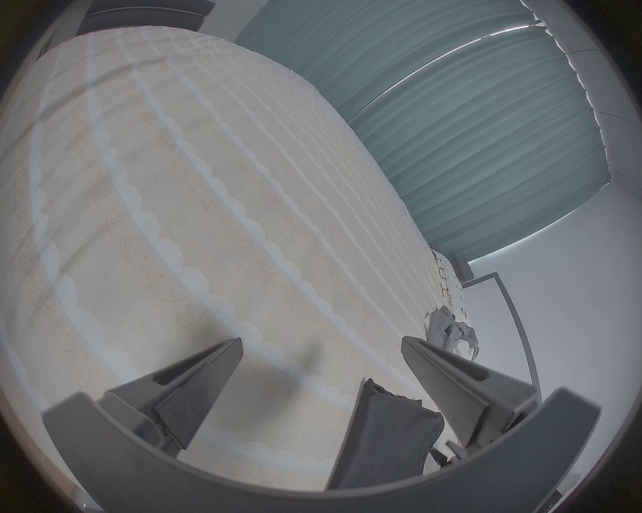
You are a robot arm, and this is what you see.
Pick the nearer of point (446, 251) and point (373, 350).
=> Point (373, 350).
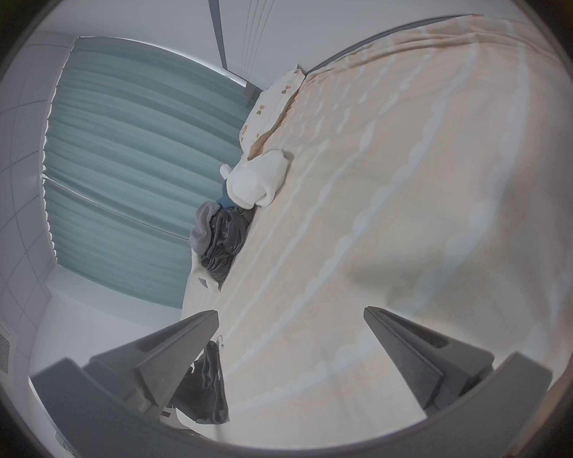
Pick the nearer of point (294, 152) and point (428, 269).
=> Point (428, 269).
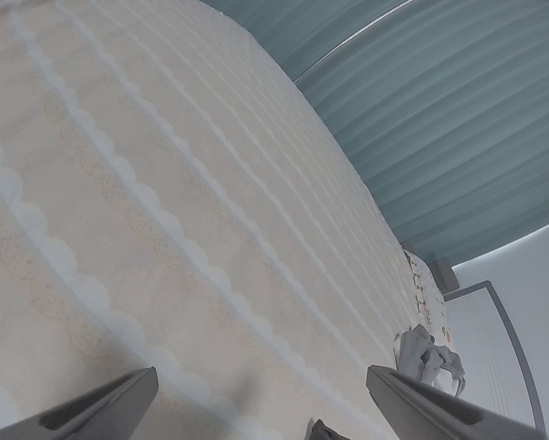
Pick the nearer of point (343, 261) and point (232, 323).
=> Point (232, 323).
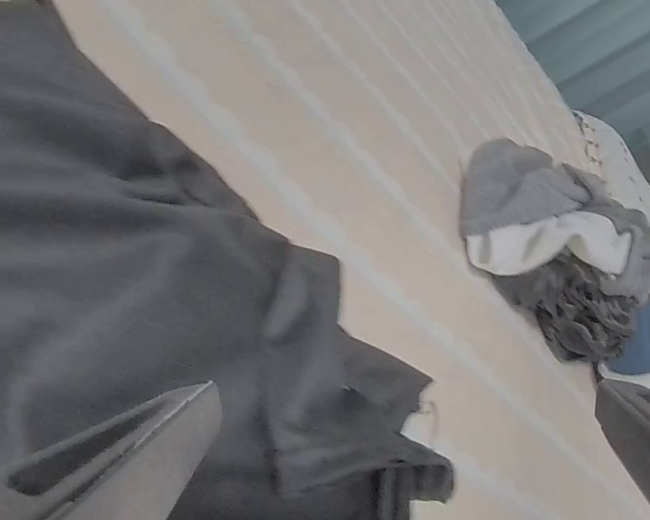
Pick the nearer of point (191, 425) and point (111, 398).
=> Point (191, 425).
